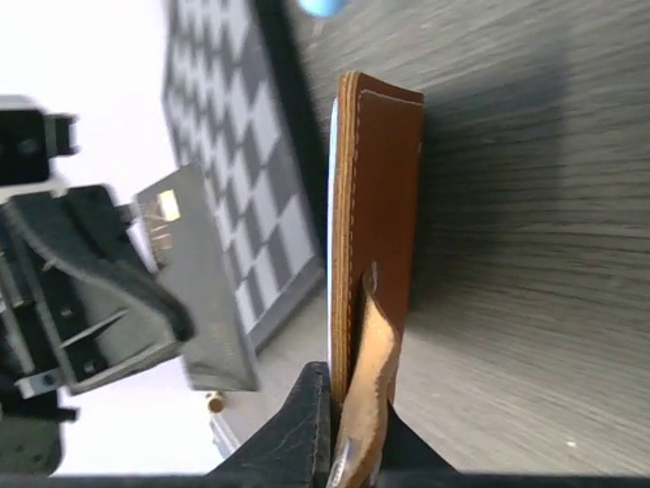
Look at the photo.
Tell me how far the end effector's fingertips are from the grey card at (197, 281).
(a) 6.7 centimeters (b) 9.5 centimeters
(b)
